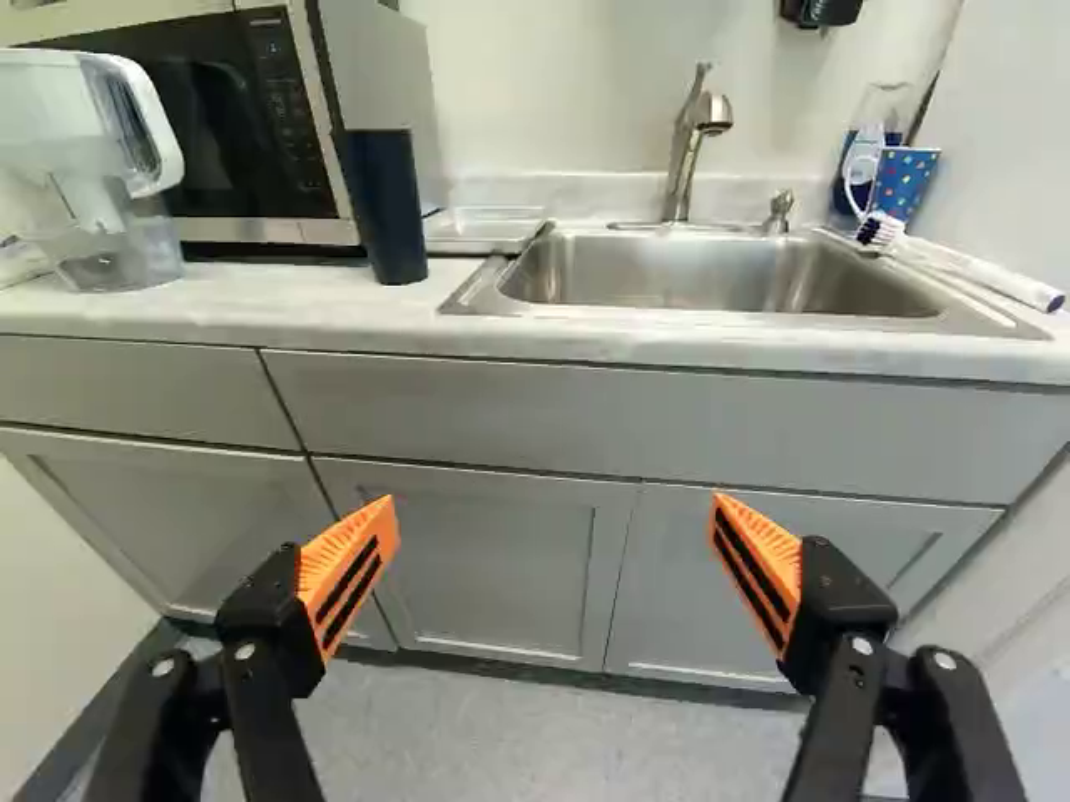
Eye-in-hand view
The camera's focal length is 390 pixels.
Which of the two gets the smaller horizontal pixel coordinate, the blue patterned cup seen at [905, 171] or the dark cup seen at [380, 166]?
The dark cup.
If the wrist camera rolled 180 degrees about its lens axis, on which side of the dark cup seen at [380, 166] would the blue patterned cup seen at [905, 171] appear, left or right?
Left.
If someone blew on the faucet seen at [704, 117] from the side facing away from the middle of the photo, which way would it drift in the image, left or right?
Left.
